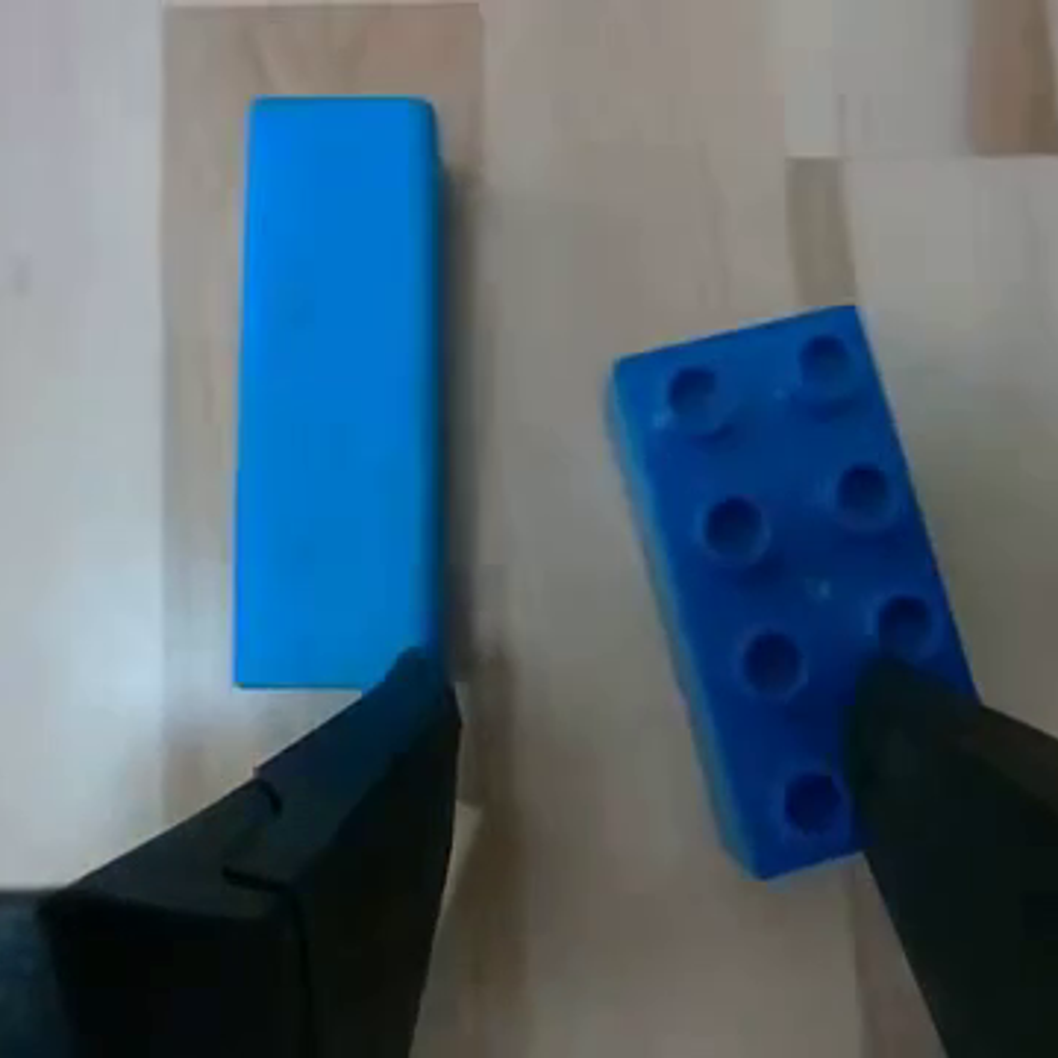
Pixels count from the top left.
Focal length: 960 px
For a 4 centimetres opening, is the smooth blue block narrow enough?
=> yes
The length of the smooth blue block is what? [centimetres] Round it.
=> around 7 centimetres
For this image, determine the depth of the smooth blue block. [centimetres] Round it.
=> around 12 centimetres
